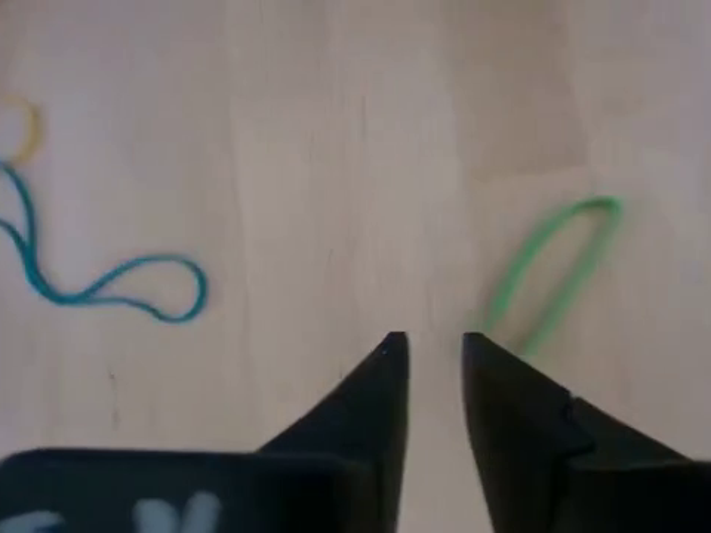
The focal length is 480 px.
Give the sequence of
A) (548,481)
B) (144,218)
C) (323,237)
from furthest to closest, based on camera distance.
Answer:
(144,218) → (323,237) → (548,481)

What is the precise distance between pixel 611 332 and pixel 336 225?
0.365ft

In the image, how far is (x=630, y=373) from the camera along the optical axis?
0.17m

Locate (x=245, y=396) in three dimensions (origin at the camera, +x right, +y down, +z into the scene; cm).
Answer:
(-4.5, 5.3, 19.7)

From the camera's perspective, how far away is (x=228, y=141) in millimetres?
213

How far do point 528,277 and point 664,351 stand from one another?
53 millimetres

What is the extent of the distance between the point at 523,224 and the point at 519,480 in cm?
12.8

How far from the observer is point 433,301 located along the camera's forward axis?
184 mm

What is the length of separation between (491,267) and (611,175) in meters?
0.06

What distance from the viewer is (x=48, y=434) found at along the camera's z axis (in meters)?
0.21

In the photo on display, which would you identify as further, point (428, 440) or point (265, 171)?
point (265, 171)

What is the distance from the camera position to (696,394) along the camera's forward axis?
16.0cm

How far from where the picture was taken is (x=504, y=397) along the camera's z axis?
0.07m

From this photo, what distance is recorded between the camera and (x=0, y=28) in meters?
0.25

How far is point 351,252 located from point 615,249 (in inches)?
3.92

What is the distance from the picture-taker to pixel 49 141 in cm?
23.4

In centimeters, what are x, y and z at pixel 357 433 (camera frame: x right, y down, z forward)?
(0.0, 2.2, 6.2)

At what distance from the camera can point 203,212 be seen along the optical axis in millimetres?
211

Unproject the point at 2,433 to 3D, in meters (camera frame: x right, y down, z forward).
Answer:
(-0.159, 0.075, 0.221)

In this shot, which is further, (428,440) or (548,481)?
(428,440)

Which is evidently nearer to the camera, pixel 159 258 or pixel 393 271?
pixel 393 271

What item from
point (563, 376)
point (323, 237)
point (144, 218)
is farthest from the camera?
point (144, 218)

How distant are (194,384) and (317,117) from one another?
0.12 m
